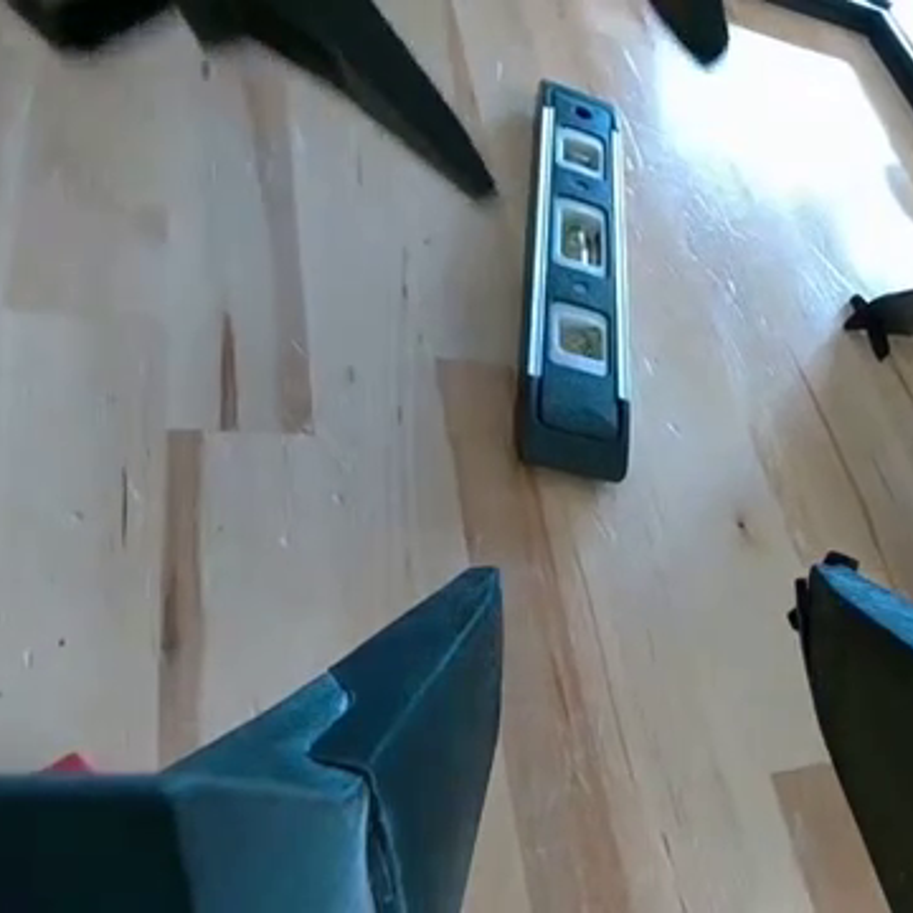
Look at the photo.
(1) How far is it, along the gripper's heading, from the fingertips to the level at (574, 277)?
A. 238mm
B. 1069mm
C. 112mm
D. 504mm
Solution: A.
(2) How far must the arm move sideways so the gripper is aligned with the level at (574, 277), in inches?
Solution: Left: 0.5in.
